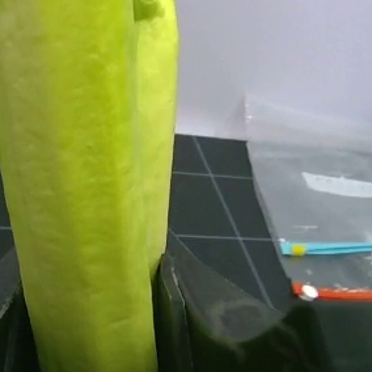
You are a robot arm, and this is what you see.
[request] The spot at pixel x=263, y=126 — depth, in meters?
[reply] 0.723
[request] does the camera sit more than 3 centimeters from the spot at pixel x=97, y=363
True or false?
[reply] true
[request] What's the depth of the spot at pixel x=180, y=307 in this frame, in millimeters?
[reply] 87
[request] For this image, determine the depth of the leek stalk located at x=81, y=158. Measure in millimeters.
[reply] 70
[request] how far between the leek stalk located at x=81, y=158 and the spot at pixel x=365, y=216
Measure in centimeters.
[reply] 62.4
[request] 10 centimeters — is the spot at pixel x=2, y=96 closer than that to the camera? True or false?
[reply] true
